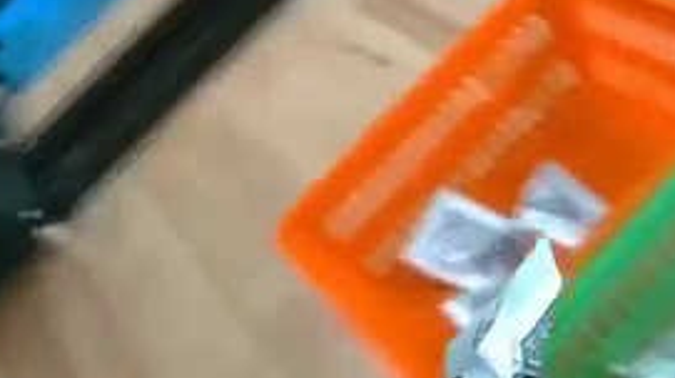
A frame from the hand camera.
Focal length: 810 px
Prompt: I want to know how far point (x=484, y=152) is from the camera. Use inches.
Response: 12.9 in.

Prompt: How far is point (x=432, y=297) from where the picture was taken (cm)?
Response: 31.2 cm.

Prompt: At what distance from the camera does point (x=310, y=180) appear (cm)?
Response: 40.7 cm.

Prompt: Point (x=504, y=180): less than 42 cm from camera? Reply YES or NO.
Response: YES.

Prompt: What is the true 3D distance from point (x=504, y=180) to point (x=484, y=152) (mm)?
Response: 14 mm.

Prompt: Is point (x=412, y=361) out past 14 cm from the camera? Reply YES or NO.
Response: YES.

